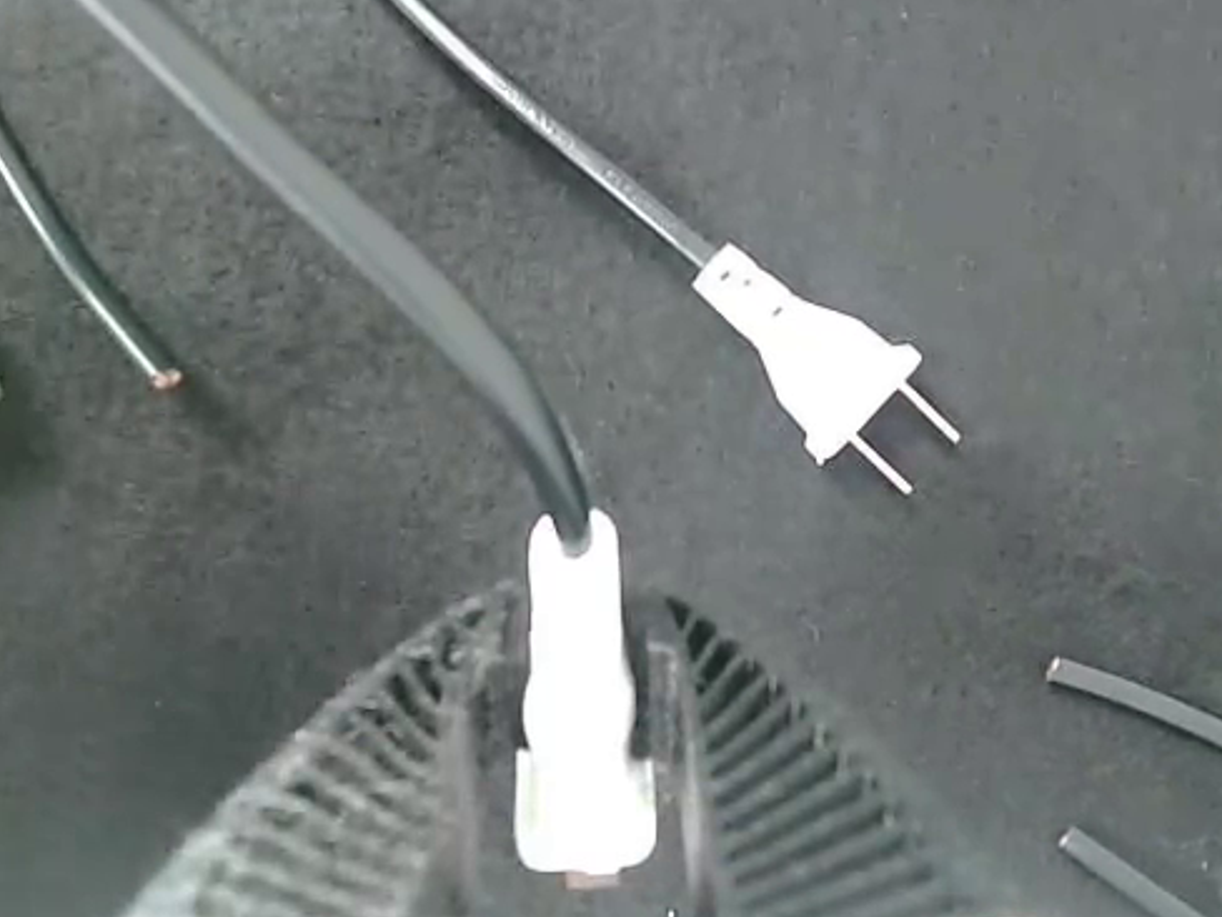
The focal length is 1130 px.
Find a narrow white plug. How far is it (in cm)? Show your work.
Location: (835, 372)
Edge pixels: (777, 397), (871, 330)
Span in the image = sqrt((871 - 777)^2 + (397 - 330)^2) = 115 px
Physical span: about 2.0 cm
Depth = focal length * physical span / span in the image = 1130 * 2.0 / 115 = 19.7 cm
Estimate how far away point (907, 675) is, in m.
0.194
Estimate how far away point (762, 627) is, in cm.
19.5
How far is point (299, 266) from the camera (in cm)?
20.4
